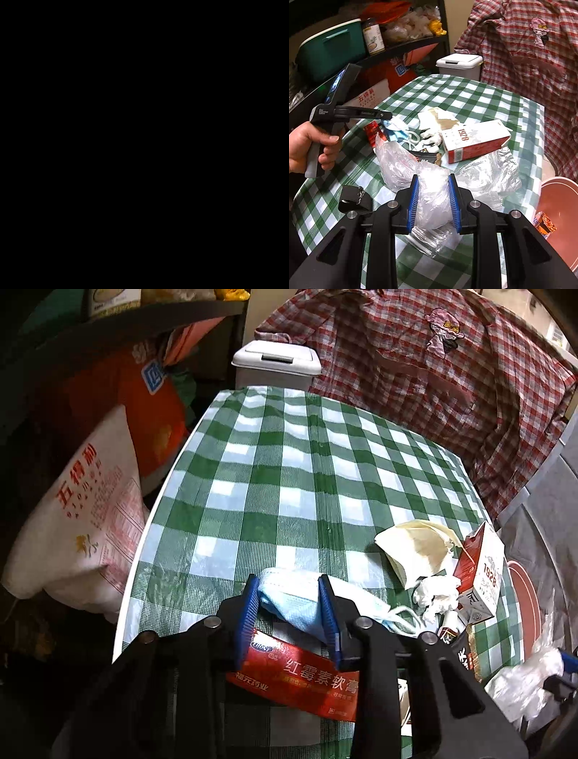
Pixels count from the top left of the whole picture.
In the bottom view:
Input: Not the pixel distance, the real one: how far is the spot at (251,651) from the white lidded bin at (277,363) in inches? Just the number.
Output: 18.6
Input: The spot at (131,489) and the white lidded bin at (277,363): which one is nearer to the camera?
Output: spot at (131,489)
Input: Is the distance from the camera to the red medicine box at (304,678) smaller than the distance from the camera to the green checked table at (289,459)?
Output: yes
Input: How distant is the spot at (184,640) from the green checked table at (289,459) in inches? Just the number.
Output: 7.6
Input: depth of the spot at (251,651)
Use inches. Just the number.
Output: 3.9
